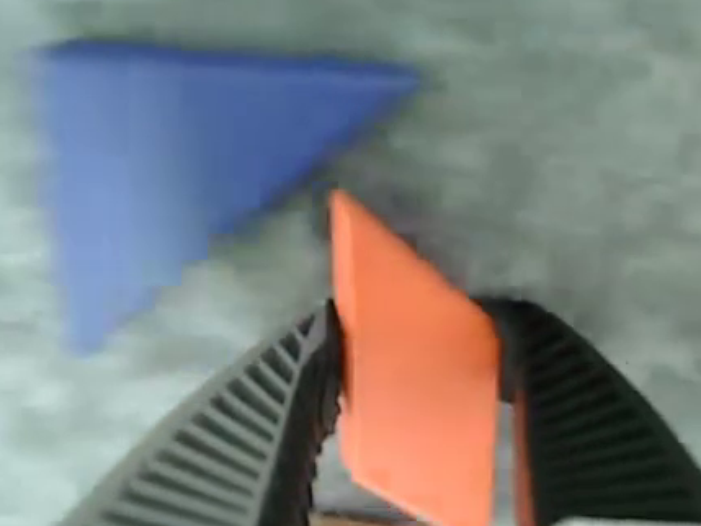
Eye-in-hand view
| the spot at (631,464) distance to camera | 8.6 cm |
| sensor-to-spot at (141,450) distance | 9.2 cm |
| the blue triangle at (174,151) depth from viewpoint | 9.6 cm |
